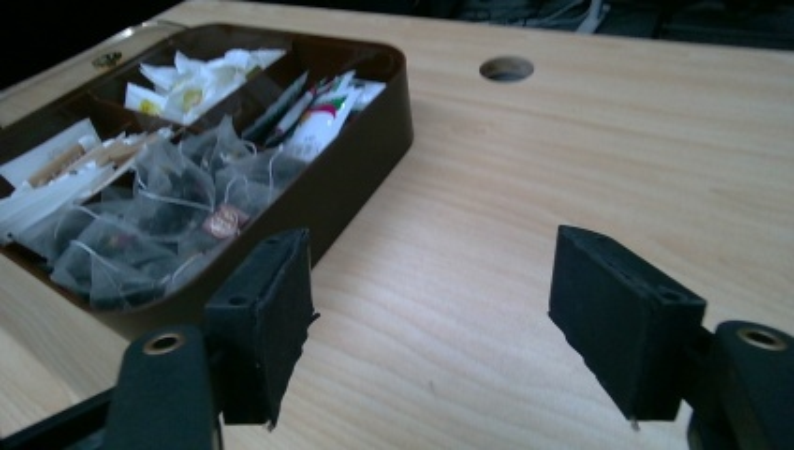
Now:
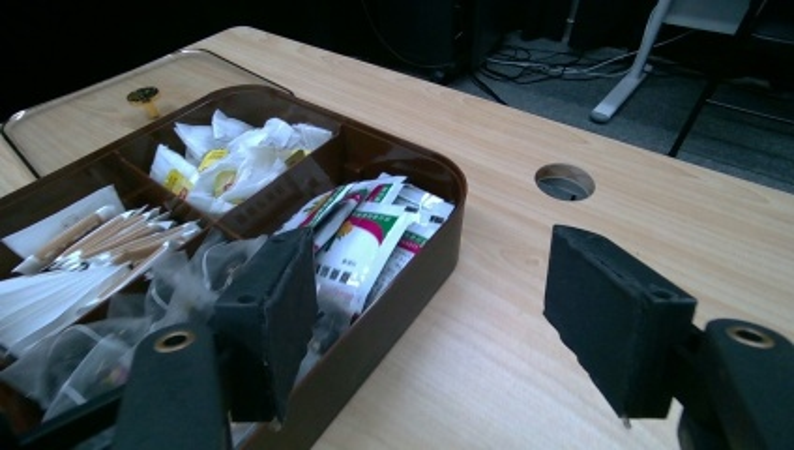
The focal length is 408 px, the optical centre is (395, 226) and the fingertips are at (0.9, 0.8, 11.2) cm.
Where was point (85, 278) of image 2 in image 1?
[76, 181]
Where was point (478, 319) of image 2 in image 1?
[434, 179]
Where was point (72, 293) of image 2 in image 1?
[66, 192]
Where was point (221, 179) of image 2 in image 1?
[189, 98]
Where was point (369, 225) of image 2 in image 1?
[325, 108]
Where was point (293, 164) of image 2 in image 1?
[252, 76]
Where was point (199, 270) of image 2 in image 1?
[177, 158]
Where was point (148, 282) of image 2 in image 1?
[133, 173]
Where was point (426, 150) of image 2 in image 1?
[368, 42]
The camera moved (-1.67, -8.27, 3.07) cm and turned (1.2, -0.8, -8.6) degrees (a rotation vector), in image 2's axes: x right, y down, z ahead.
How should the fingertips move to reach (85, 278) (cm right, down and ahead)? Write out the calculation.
Match in image 1: (76, 181)
Lens distortion: small
Without the rotation = (76, 181) rotated by (-1.2, 0.8, 8.6) degrees = (96, 144)
Shift in y = 144 - 278 = -134 px
Pixels from centre = 144 - 226 = -82 px
Depth = (focal length * move down - pixels from centre * move ahead) / shift = (408 * (-8.27) - (-82) * 3.07) / (-134) = (-3374.16 - (-251.74)) / (-134) = -3122.42 / (-134) = 23.3 cm
Right of the camera ≈ -17.9 cm
Down from the camera ≈ 3.0 cm
From the fingertips = (right, down, depth) - fingertips = (-17.9, 3.0, 23.3) - (0.9, 0.8, 11.2) = (-18.8, 2.2, 12.1) cm
Between the fingers? no
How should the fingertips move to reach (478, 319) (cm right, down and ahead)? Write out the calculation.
Match in image 1: (434, 179)
Lens distortion: small
Without the rotation = (434, 179) rotated by (-1.2, 0.8, 8.6) degrees = (446, 194)
Shift in y = 194 - 319 = -125 px
Pixels from centre = 194 - 226 = -32 px
Depth = (focal length * move down - pixels from centre * move ahead) / shift = (408 * (-8.27) - (-32) * 3.07) / (-125) = (-3374.16 - (-98.24)) / (-125) = -3275.92 / (-125) = 26.2 cm
Right of the camera = (x - centre x) * depth / focal length = (478 - 395) * 26.2 / 408 = 5.3 cm
Down from the camera = (y - centre y) * depth / focal length = (319 - 226) * 26.2 / 408 = 6.0 cm
From the fingertips = (right, down, depth) - fingertips = (5.3, 6.0, 26.2) - (0.9, 0.8, 11.2) = (4.4, 5.2, 15.0) cm
Between the fingers? no
